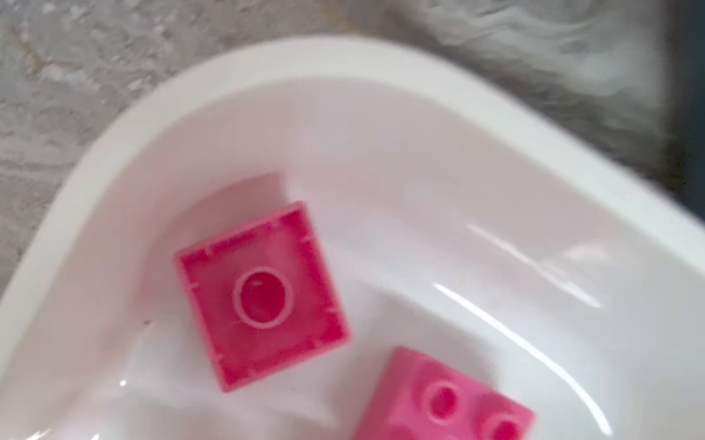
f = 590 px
Depth estimate for the spot at [394, 240], please. (in centimetres) Leave out the unit. 15.6
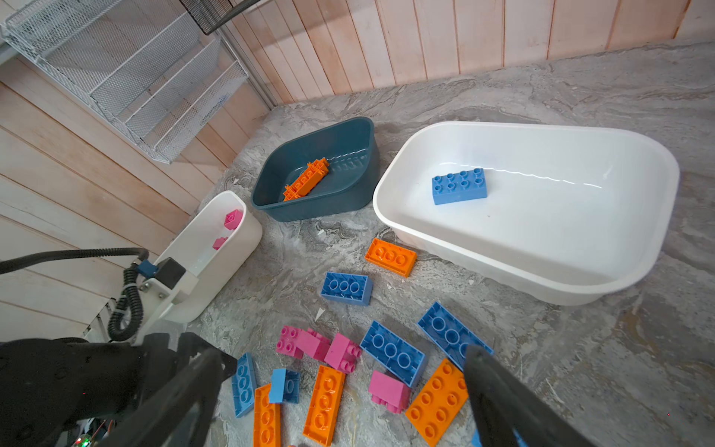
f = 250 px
Depth estimate for the spot at [122, 168], please. (in centimetres) Leave out the unit. 64.3
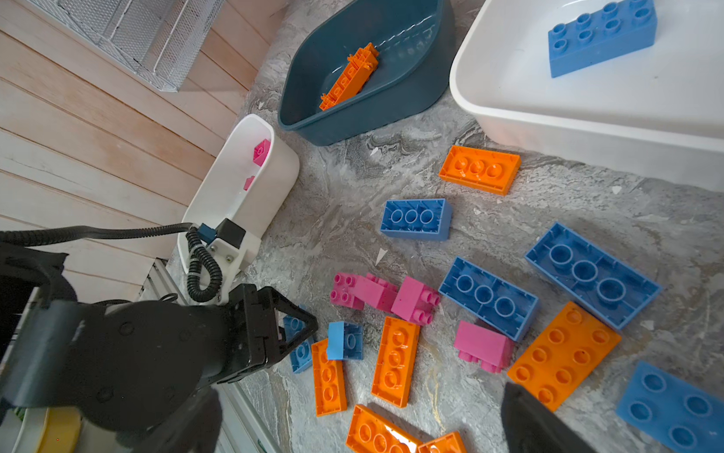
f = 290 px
Depth estimate for the spot at [121, 168], please. (in centimetres) Leave out the unit. 63.5
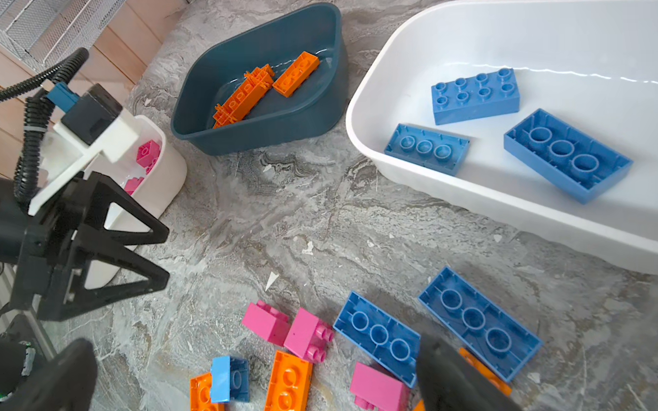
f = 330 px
Depth estimate for the spot at [425, 158], please. (in centimetres) Leave out the unit. 32.8
